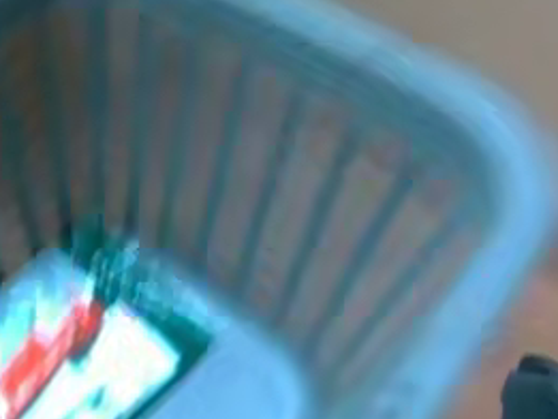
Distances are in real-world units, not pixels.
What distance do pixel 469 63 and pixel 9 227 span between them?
37.4cm

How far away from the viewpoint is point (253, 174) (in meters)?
0.427

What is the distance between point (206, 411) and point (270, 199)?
0.500 feet

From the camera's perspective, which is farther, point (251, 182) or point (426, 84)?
point (251, 182)

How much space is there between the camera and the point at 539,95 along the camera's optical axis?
557mm

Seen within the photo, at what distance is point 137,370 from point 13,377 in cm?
8.4

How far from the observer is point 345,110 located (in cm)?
36.1

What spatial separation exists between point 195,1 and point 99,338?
0.240 meters

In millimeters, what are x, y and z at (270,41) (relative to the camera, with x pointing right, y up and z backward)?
(-5, 87, -360)

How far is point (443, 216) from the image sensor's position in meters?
0.345

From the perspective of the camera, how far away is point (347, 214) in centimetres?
40.0

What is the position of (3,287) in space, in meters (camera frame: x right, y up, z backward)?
(-0.198, -0.057, -0.479)

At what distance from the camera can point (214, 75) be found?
0.394m

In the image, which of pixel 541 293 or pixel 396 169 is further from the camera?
pixel 541 293

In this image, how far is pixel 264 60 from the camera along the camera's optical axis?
0.369m

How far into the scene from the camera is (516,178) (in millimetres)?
292

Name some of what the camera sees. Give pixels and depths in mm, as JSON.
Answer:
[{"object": "basket", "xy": [353, 131], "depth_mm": 366}]

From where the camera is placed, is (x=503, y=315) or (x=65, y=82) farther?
(x=65, y=82)
